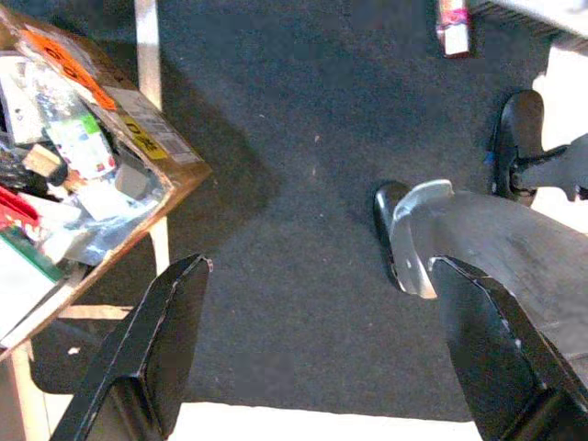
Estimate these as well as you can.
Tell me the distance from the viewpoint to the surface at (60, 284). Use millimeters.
528 mm
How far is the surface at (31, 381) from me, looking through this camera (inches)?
29.0 in
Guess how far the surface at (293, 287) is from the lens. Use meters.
0.672 m
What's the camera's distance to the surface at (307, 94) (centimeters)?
58.8 cm
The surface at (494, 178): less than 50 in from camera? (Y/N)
Y
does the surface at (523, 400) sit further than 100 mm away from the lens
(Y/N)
N
